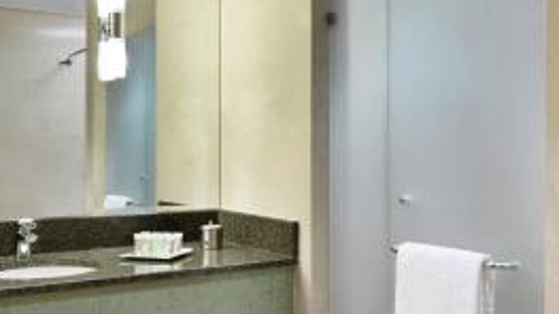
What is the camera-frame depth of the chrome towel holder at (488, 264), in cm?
202.1
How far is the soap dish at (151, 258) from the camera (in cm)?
269.3
